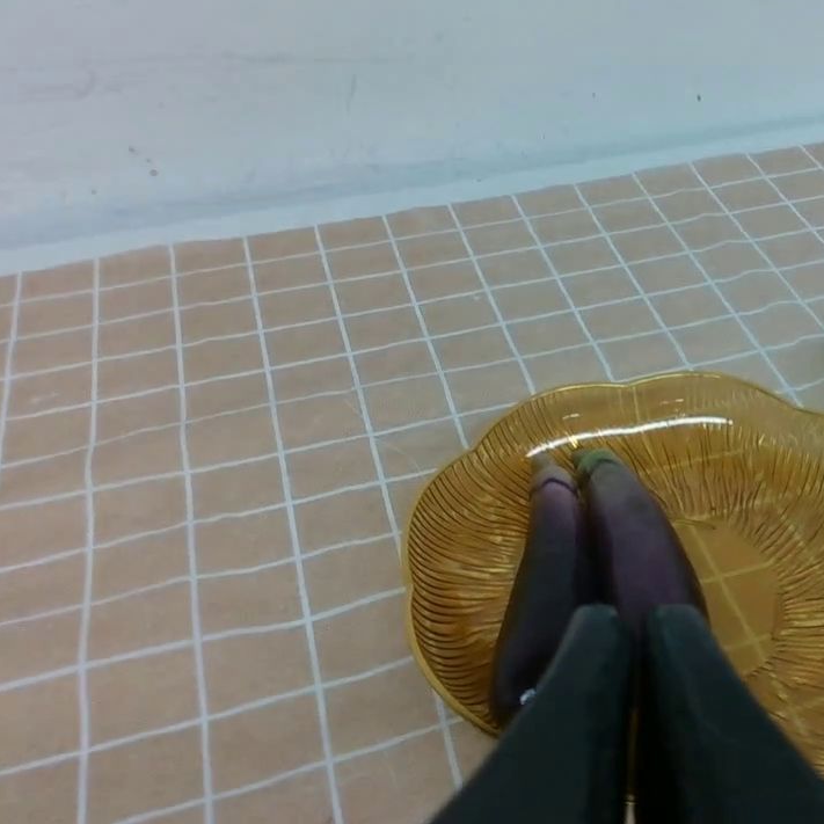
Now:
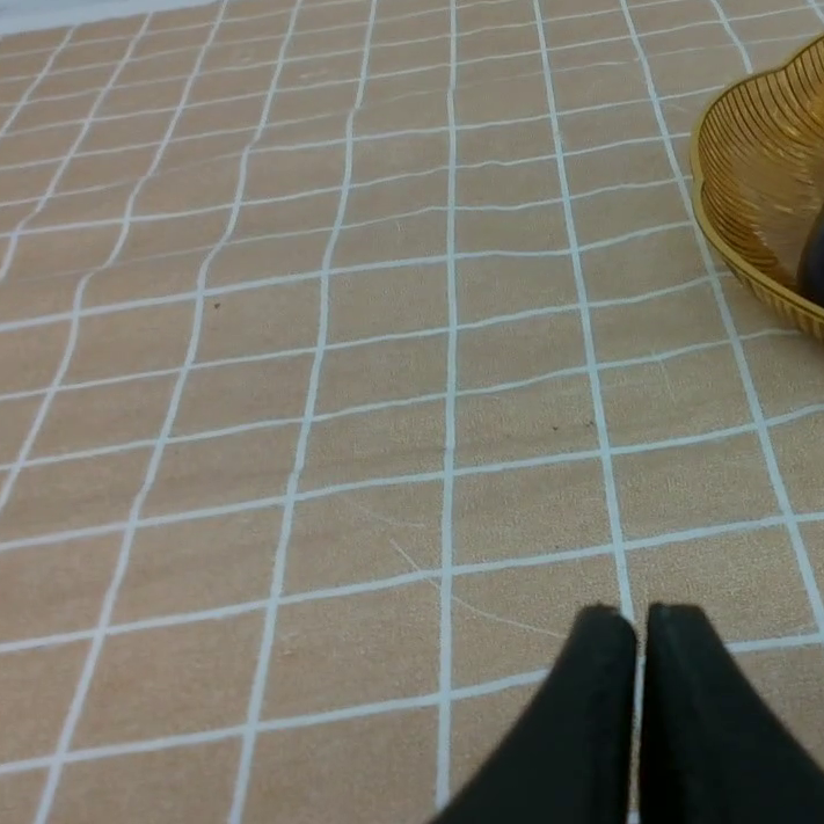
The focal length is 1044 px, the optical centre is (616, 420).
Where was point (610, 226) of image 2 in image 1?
[335, 593]
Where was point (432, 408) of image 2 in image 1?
[192, 816]
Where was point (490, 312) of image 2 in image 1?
[236, 699]
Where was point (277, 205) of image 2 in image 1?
[24, 577]
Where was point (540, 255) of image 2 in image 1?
[276, 630]
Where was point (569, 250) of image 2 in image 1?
[303, 621]
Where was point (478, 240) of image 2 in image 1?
[219, 616]
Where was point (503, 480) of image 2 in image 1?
out of view
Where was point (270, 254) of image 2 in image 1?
[24, 640]
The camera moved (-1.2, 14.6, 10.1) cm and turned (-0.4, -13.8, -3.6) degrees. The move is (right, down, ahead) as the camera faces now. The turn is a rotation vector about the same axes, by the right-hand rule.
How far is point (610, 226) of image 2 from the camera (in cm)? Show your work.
In image 1: (335, 593)
Lens distortion: small
Without the rotation = (335, 593) rotated by (0.4, 13.8, 3.6) degrees = (583, 570)
Parallax in y = 570 - 226 = 344 px
Pixels from centre = 570 - 420 = 150 px
Depth = (focal length * move down - pixels from centre * move ahead) / parallax = (1044 * 14.6 - 150 * 10.1) / 344 = (15242.4 - 1515) / 344 = 13727.4 / 344 = 39.9 cm
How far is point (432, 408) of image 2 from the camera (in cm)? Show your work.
In image 1: (192, 816)
Lens distortion: small
Without the rotation = (192, 816) rotated by (0.4, 13.8, 3.6) degrees = (443, 764)
Parallax in y = 764 - 408 = 356 px
Pixels from centre = 764 - 420 = 344 px
Depth = (focal length * move down - pixels from centre * move ahead) / parallax = (1044 * 14.6 - 344 * 10.1) / 356 = (15242.4 - 3474.4) / 356 = 11768 / 356 = 33.1 cm
